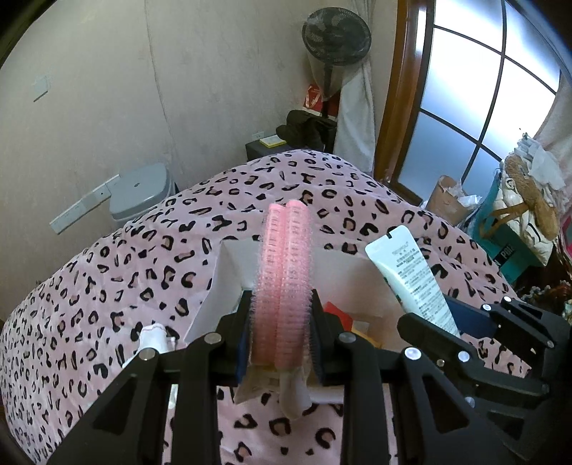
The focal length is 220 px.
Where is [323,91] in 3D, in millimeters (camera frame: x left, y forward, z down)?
(-248, 1052, -856)

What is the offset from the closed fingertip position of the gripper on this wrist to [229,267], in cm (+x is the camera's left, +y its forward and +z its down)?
(5.0, 8.4, -0.8)

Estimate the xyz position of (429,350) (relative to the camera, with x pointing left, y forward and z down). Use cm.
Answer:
(-7.8, 8.5, 5.8)

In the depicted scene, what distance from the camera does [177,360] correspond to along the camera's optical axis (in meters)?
0.068

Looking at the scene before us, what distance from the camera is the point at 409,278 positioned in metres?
0.114

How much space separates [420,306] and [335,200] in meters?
0.384

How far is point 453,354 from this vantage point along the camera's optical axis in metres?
0.072

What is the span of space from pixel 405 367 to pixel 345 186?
50.0cm

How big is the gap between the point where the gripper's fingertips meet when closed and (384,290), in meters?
0.125

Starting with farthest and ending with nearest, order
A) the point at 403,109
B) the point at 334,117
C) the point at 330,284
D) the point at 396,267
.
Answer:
1. the point at 334,117
2. the point at 403,109
3. the point at 330,284
4. the point at 396,267

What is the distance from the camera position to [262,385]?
3.80 inches

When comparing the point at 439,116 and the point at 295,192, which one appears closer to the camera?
the point at 295,192

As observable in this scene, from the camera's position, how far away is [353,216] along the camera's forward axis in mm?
445

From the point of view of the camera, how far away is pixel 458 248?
1.251ft

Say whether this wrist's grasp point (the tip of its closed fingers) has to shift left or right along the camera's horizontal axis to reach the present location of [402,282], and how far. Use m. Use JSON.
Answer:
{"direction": "right", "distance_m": 0.072}

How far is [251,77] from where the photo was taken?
3.061 ft

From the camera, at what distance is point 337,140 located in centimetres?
115.0

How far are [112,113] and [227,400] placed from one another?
3.606ft

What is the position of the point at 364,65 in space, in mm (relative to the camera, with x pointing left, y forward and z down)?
(-442, 819, -909)

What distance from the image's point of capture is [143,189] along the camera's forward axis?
712 millimetres

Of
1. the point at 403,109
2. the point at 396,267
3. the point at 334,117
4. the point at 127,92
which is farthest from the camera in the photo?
the point at 334,117

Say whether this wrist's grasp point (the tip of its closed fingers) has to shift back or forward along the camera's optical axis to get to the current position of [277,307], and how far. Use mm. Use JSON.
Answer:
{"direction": "back", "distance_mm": 37}

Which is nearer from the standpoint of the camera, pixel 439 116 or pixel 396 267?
pixel 396 267

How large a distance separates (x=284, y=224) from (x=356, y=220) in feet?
1.199

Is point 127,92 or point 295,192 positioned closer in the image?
point 295,192

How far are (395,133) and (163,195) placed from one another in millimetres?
1274

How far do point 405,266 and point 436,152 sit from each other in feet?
4.337
